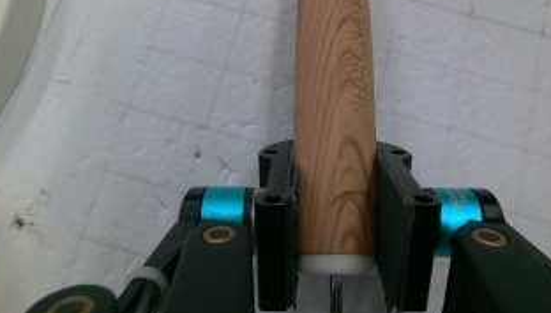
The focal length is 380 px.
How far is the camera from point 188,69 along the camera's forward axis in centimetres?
11.8

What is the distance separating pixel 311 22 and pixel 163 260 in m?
0.058

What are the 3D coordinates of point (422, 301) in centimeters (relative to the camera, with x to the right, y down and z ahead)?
(2.8, 2.8, 7.2)

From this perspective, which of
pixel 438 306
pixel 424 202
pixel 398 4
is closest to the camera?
pixel 424 202

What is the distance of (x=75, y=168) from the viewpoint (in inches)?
4.47

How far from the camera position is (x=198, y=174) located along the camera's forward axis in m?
0.112

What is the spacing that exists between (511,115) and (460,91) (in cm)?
1.7

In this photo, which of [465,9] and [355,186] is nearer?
[355,186]

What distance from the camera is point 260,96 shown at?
11.6 centimetres

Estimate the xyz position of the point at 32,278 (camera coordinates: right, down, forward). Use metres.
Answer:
(-0.067, 0.034, 0.108)

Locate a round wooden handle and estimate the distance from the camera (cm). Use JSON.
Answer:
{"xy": [336, 94], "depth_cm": 7.9}

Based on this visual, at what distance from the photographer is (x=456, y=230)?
0.070 meters

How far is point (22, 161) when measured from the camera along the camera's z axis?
0.114m

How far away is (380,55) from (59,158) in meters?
0.101

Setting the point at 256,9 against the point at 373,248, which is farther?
the point at 256,9

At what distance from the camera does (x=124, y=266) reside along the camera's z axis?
0.109m

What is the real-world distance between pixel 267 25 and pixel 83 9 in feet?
0.189

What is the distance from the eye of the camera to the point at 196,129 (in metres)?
0.115
